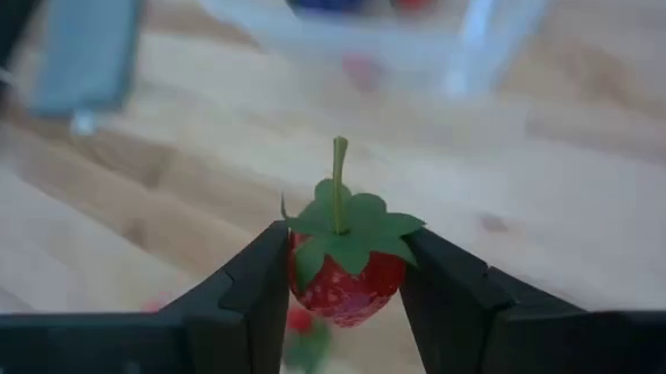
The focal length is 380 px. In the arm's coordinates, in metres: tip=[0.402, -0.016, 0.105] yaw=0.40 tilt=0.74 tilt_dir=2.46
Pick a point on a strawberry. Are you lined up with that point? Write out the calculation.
Strawberry: at (345, 262)
Going straight down, the gripper lands at: (343, 233)
Error right in the image ≈ 0.006 m
Error up in the image ≈ -0.009 m
Image right, in the arm's axes = (cos(yaw), sin(yaw)) = (cos(0.40), sin(0.40)) = (0.921, 0.389)
Image up, in the arm's axes = (-sin(yaw), cos(yaw)) = (-0.389, 0.921)
Move = error right × image right + error up × image up = 0.006 × (0.921, 0.389) + (-0.009) × (-0.389, 0.921) = (0.009, -0.006) m
Goal = tip + move = (0.402, -0.016) + (0.009, -0.006) = (0.411, -0.022) m
Length of the move = √(0.009² + (-0.006)²) = 0.011 m
Lined up (within 0.02 m)? 0.011 < 0.02, so yes
